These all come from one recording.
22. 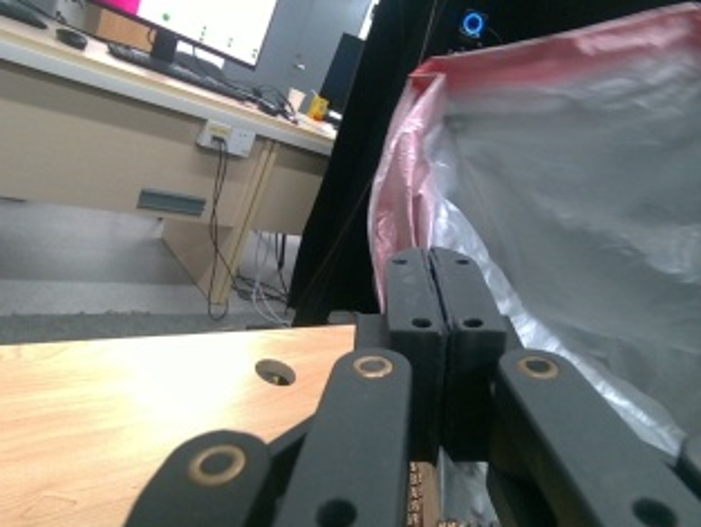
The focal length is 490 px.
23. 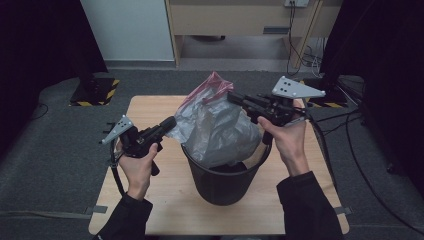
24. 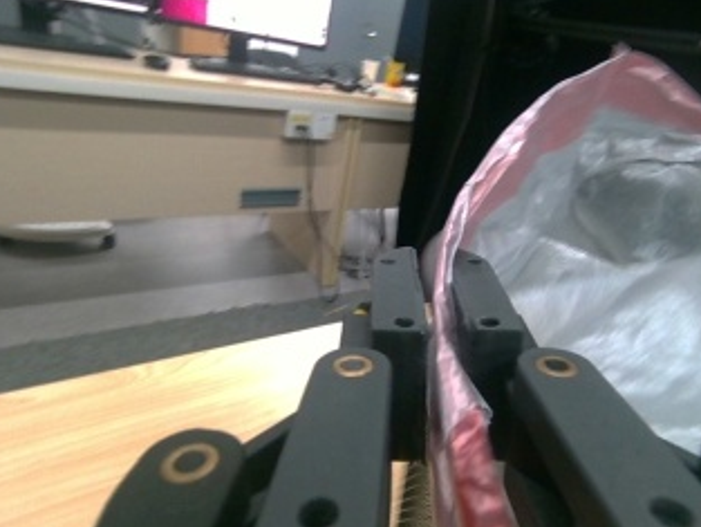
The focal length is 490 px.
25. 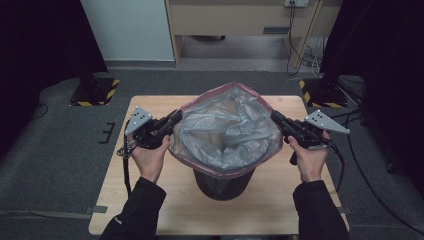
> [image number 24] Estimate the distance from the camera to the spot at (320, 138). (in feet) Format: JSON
{"value_ft": 5.3}
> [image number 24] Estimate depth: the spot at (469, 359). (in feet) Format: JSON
{"value_ft": 0.3}
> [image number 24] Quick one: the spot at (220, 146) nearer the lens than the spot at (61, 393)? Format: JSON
{"value": false}
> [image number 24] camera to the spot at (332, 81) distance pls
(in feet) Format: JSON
{"value_ft": 5.9}
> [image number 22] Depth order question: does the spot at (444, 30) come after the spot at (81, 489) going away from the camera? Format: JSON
{"value": true}
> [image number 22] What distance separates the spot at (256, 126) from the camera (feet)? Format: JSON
{"value_ft": 5.3}
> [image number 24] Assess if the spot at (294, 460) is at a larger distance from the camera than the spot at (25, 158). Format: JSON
{"value": false}
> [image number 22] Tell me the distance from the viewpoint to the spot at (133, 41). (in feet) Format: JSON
{"value_ft": 5.9}
